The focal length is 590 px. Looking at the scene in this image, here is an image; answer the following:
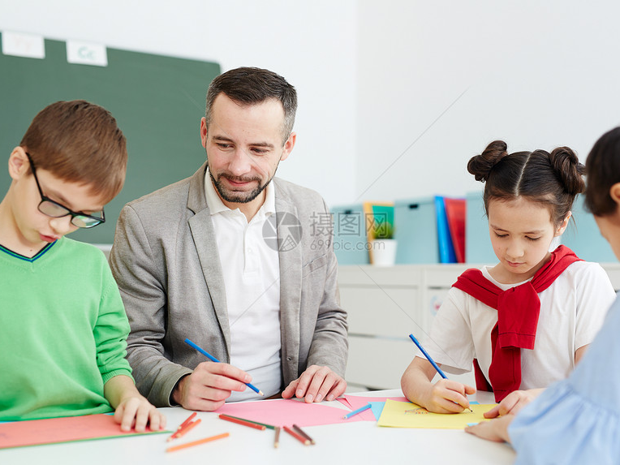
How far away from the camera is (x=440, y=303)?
7.49 ft

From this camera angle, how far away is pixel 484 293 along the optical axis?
4.08ft

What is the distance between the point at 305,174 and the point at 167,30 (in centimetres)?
97

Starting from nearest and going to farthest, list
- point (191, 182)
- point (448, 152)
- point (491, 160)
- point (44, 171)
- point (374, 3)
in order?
1. point (44, 171)
2. point (491, 160)
3. point (191, 182)
4. point (448, 152)
5. point (374, 3)

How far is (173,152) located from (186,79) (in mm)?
361

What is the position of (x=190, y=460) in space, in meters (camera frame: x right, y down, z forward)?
(-0.15, 0.29, 0.76)

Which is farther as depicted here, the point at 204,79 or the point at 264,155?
the point at 204,79

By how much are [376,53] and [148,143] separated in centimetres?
126

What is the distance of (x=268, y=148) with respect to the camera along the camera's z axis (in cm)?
141

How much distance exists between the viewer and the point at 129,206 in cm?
139

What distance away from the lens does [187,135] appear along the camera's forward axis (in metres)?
2.78

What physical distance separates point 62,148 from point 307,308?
76 centimetres

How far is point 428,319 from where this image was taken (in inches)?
94.1

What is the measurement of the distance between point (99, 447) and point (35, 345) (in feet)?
0.82

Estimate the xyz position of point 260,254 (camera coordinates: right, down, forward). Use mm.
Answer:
(-127, 56, 1498)

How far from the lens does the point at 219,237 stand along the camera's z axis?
1.48 meters

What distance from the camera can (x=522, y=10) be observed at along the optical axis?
2346 mm

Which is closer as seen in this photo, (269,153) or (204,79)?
(269,153)

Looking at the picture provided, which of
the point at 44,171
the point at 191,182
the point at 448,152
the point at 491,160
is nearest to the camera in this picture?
the point at 44,171

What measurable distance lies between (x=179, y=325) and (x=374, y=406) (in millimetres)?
509

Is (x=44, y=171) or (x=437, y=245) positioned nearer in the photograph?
(x=44, y=171)

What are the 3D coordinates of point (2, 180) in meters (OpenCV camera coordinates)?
(-1.23, -0.21, 2.38)

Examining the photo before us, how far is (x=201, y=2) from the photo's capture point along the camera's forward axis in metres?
2.89
